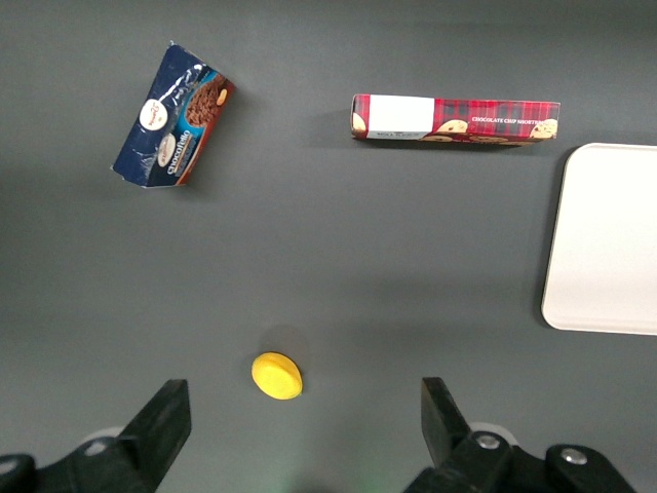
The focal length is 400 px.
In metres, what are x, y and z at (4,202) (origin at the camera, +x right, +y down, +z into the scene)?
(-0.472, -0.071, 0.572)

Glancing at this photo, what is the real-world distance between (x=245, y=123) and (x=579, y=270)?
0.517 metres

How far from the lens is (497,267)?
1.903 feet

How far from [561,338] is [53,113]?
31.46 inches

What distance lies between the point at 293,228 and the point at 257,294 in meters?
0.115

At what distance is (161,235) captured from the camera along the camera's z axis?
1.907 ft

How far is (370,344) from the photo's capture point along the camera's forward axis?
0.614 m

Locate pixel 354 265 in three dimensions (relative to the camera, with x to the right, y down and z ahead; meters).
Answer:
(0.034, 0.020, 0.585)

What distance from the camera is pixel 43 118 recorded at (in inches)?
21.36

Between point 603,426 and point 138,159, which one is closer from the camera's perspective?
point 138,159

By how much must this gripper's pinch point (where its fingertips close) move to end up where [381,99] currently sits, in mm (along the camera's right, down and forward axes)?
(69, -227, 291)

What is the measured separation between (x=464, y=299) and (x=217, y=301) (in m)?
0.372

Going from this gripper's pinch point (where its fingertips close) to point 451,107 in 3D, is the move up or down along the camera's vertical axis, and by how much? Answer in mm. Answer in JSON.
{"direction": "up", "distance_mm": 218}

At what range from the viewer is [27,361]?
0.633 metres

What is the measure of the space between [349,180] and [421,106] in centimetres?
14.4

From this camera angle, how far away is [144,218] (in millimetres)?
575

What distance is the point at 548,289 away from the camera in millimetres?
581

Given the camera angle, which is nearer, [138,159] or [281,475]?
[138,159]

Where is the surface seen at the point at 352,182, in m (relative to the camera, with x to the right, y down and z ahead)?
(0.030, -0.097, 0.557)

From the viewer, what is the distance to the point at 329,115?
53.6 cm

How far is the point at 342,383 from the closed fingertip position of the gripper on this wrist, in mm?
494

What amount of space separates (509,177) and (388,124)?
0.675 ft

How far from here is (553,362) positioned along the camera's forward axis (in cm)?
61.2

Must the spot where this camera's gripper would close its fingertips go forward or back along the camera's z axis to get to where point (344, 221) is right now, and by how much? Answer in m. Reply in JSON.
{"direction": "forward", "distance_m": 0.407}
